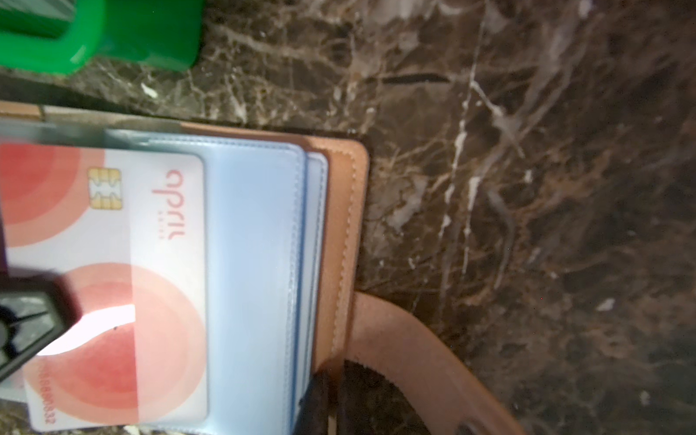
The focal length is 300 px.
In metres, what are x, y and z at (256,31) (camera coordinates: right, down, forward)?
(-0.026, -0.050, 0.082)

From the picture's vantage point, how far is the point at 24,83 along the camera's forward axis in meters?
0.095

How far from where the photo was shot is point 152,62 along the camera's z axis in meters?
0.072

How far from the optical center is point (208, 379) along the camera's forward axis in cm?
8.9

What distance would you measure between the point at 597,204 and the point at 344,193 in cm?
6.4

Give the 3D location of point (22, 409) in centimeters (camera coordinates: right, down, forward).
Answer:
(-14.7, 8.0, 12.3)

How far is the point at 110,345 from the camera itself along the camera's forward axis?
83 mm

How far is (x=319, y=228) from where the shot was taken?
0.081 m

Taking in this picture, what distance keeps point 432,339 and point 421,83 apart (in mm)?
66

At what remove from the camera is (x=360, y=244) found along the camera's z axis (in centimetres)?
8.9

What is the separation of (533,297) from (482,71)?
58 millimetres

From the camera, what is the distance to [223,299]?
0.084 metres

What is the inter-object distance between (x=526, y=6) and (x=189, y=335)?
0.399 ft

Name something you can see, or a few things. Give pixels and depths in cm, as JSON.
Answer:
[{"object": "card holder", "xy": [342, 217], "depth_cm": 8.2}, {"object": "credit card", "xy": [108, 226], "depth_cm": 7.8}]

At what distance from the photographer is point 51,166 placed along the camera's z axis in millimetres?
73
